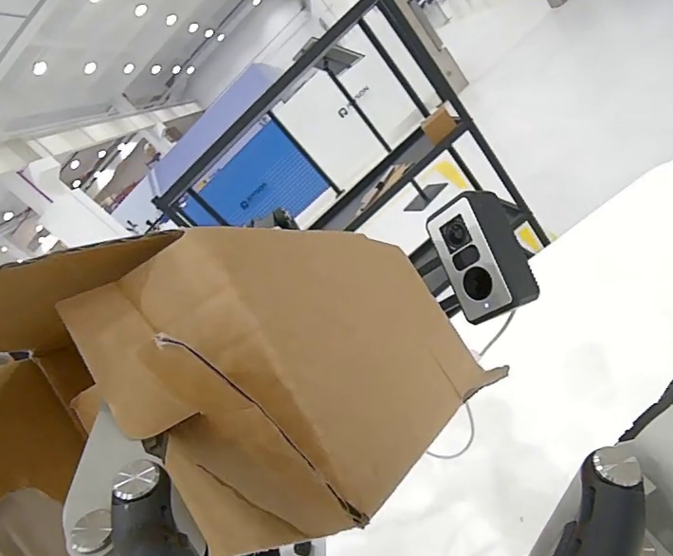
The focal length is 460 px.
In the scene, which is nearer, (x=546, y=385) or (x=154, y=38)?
(x=546, y=385)

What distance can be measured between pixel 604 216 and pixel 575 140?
177.7 centimetres

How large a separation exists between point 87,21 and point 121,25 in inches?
14.65

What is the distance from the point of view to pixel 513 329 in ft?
1.692

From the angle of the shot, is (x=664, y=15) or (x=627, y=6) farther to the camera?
(x=627, y=6)

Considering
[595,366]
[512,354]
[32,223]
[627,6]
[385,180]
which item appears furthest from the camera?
[32,223]

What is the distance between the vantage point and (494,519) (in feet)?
1.172

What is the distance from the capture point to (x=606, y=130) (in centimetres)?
190.8

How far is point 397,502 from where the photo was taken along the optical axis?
1.488ft

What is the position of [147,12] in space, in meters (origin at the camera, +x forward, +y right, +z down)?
(5.678, -2.178, -2.974)

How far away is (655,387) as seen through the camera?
33.3 centimetres

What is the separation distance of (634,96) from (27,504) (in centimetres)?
248.6

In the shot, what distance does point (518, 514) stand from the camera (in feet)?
1.130

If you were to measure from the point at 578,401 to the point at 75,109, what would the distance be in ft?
22.800

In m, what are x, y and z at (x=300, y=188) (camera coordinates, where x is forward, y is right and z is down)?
(3.868, -0.339, -0.691)

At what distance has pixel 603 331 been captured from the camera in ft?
1.358

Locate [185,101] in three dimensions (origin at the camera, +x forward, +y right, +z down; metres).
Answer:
(6.045, -1.899, -2.113)

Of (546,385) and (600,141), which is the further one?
(600,141)

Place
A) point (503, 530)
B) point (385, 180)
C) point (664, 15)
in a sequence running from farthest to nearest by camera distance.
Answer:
point (664, 15) → point (385, 180) → point (503, 530)

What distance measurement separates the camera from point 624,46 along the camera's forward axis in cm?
238.5

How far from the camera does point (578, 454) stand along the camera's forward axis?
34.4 cm

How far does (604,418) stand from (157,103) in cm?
667.2

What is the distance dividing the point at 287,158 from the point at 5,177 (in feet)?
10.450
